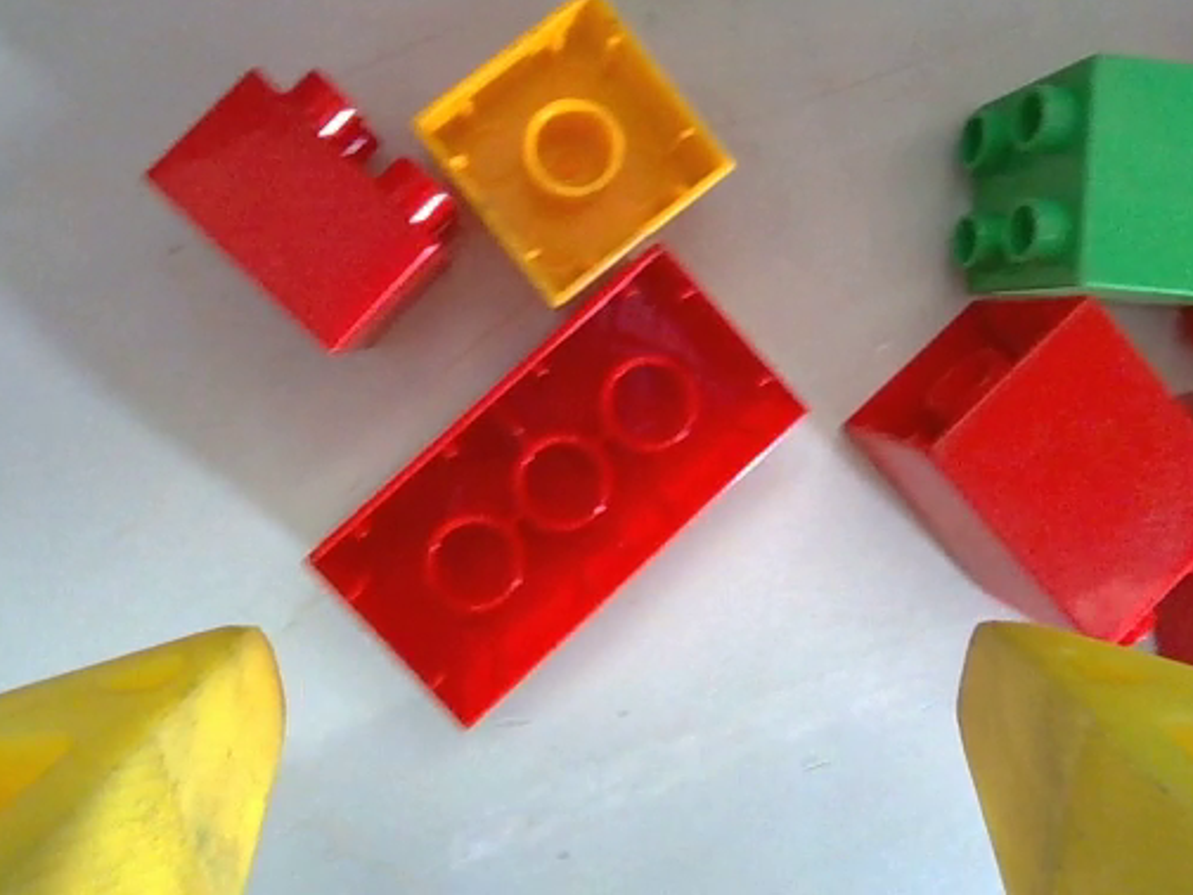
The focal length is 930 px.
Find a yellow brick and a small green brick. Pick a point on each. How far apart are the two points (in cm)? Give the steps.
Yellow brick: pixel (569, 140), depth ~ 12.7 cm
Small green brick: pixel (1149, 181), depth ~ 12.5 cm
Difference in the image plane ~ 7.9 cm
Depth difference = 12.7 - 12.5 = 0.2 cm
Total distance = sqrt(difference in the image plane**2 + depth difference**2) = sqrt(7.9**2 + 0.2**2) = 7.9 cm
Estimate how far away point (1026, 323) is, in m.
0.133
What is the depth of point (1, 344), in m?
0.138
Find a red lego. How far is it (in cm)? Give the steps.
Position in the image: (642, 410)
Edges: (387, 642), (731, 327)
Size in pixels = sqrt((731 - 387)**2 + (642 - 327)**2) = 466 px
True size ~ 6.2 cm
Distance from the camera = focal length * true size / size in pixels = 930 * 6.2 / 466 = 12.4 cm
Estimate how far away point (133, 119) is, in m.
0.140
